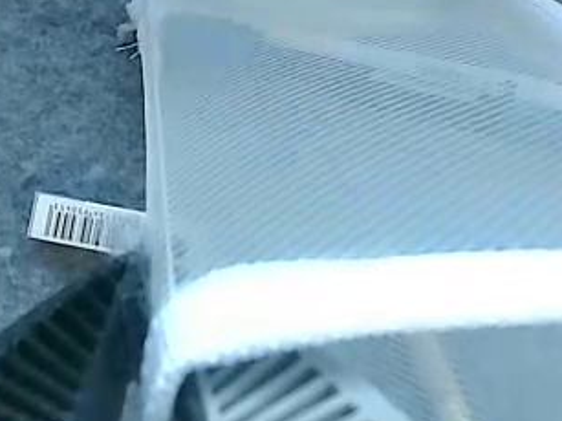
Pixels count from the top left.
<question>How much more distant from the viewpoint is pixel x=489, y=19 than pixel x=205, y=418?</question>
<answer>Around 19.1cm</answer>
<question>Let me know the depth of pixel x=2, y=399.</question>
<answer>Around 9.7cm</answer>
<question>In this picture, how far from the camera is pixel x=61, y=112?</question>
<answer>Around 27.8cm</answer>
